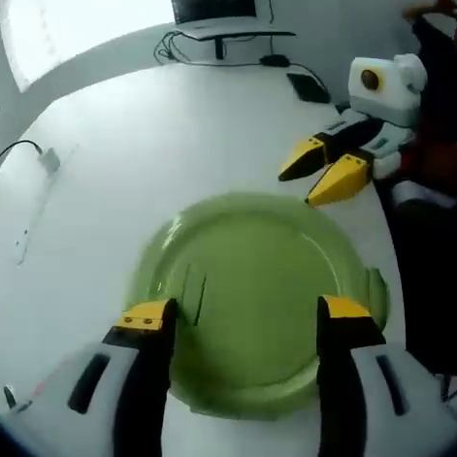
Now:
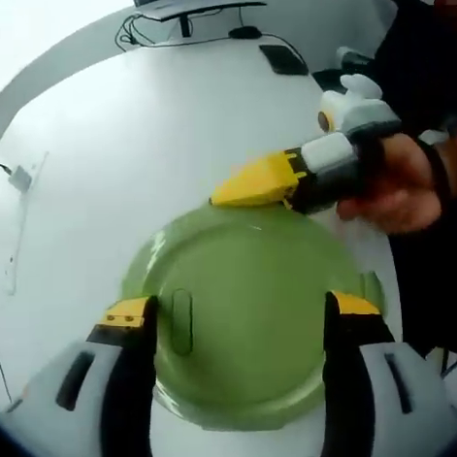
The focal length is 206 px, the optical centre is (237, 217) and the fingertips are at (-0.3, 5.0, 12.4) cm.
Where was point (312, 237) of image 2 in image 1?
[320, 229]
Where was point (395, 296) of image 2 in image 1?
[398, 293]
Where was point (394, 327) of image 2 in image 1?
[395, 324]
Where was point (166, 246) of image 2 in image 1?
[182, 228]
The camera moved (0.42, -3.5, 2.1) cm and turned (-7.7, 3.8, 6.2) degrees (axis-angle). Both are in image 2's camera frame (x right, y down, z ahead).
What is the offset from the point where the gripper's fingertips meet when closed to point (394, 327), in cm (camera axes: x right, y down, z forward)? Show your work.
Match in image 1: (395, 324)
Lens distortion: too large to triangulate
Depth ≈ 16.2 cm
Right of the camera ≈ 18.5 cm
Down from the camera ≈ 13.0 cm
From the fingertips = (right, down, depth) - fingertips = (18.5, 13.0, 16.2) - (-0.3, 5.0, 12.4) = (18.8, 8.0, 3.8) cm
Would the fingertips close on that exact spot? no
